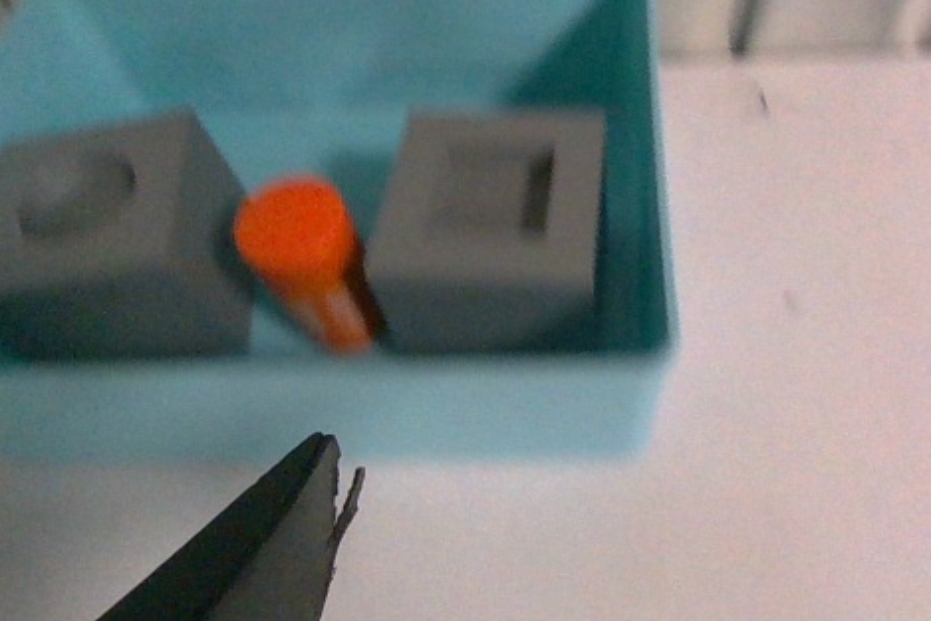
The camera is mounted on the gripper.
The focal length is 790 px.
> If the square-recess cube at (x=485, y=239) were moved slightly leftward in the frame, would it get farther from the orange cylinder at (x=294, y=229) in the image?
no
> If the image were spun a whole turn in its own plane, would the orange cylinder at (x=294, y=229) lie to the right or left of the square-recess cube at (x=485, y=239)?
left
